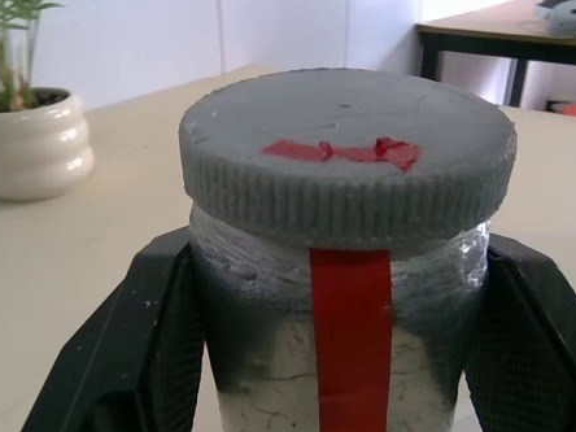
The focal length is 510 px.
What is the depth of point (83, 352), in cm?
6.4
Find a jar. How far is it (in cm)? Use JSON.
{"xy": [334, 414], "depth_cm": 7.2}
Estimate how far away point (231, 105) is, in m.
0.08
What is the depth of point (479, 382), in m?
0.08
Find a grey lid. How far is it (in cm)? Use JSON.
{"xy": [348, 155], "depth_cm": 6.4}
